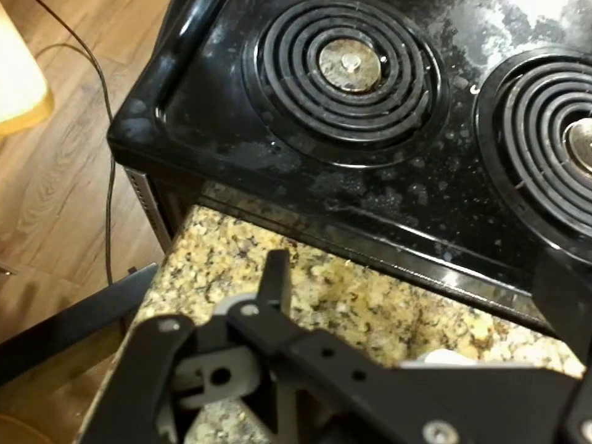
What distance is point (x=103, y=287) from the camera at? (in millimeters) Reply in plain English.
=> The distance between the lens and point (x=103, y=287) is 1189 mm.
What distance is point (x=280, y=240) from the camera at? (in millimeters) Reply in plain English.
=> The distance between the lens and point (x=280, y=240) is 387 mm.
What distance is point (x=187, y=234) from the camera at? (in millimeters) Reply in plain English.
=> The distance between the lens and point (x=187, y=234) is 379 mm.
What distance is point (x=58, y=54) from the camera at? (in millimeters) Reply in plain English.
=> The distance between the lens and point (x=58, y=54) is 1399 mm.
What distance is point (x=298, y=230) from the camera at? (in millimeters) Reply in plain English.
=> The distance between the lens and point (x=298, y=230) is 367 mm.
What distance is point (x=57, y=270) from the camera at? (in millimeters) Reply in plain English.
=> The distance between the lens and point (x=57, y=270) is 1188 mm.
